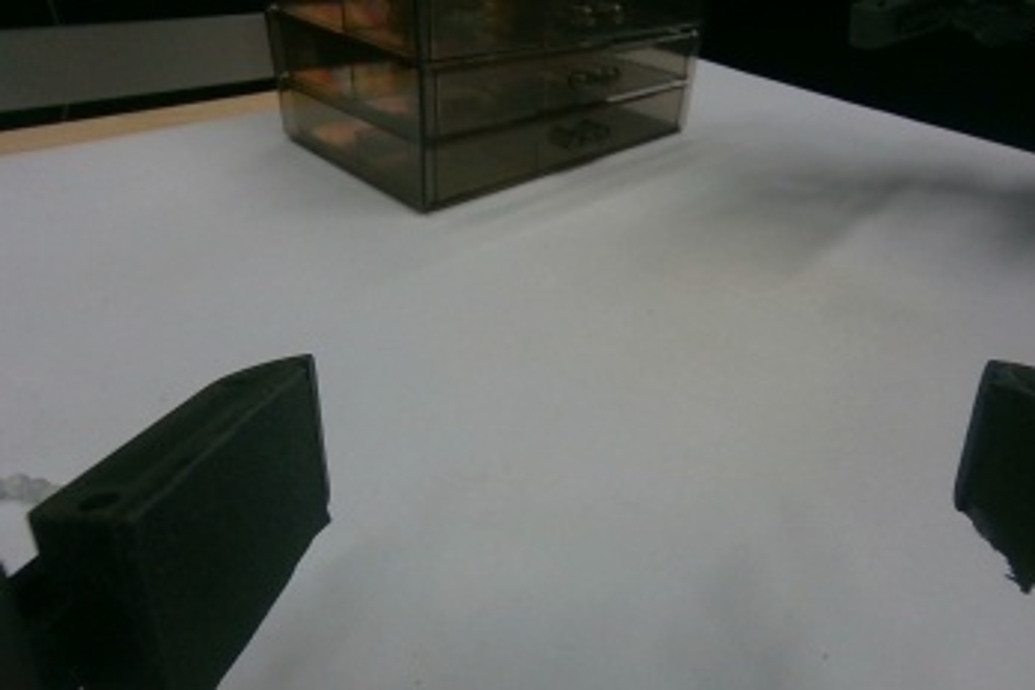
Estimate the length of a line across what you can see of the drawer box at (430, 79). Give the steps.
Real size ≈ 22.0 cm
Endpoints: (281, 73), (652, 89)
Apparent size = √((652 − 281)² + (89 − 73)²) = 371 px
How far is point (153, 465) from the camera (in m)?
0.064
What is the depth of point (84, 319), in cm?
23.0
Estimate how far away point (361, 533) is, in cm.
17.2
